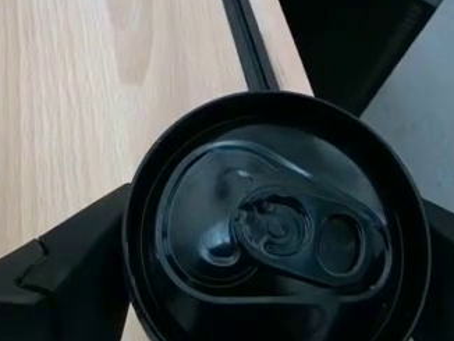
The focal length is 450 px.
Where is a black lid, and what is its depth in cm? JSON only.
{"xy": [276, 245], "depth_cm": 7.1}
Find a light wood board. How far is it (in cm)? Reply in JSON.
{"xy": [71, 46], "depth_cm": 27.1}
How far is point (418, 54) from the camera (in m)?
1.313
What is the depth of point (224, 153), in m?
0.080
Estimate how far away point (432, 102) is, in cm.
125.5
